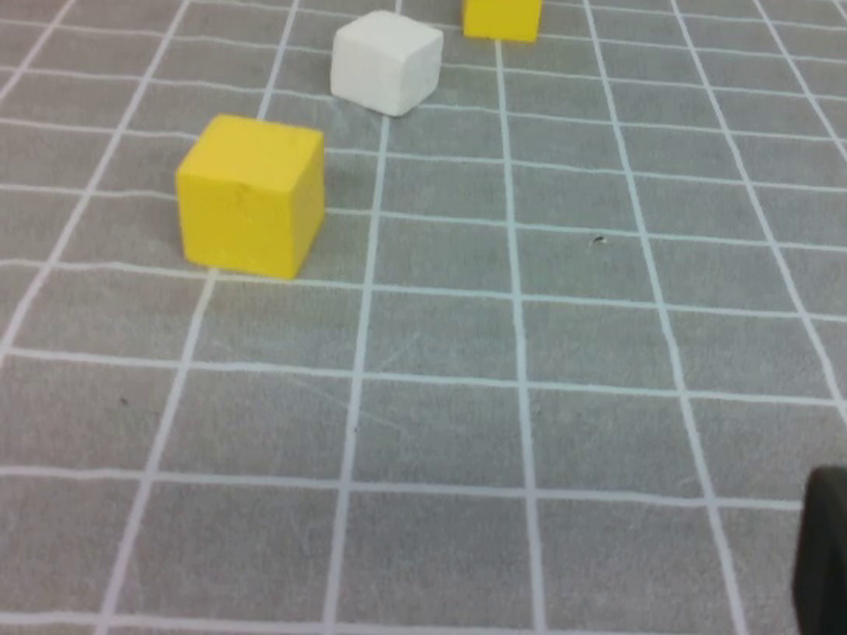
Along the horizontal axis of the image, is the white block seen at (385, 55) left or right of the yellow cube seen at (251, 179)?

right

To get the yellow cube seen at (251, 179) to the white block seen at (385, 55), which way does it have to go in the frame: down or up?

up

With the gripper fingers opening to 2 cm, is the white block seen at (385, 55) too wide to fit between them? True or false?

true

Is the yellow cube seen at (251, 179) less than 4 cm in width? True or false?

false

